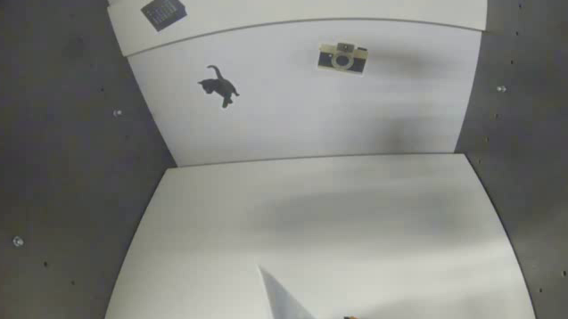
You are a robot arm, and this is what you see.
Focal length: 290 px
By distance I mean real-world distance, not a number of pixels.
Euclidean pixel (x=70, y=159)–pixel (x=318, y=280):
224 mm
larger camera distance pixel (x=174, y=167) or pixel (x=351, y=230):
pixel (x=174, y=167)
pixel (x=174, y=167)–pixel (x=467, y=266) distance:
350 mm
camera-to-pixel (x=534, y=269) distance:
140 mm
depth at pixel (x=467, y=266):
176 mm
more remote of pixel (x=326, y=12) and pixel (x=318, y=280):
pixel (x=326, y=12)
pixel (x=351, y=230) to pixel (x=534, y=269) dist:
156 mm
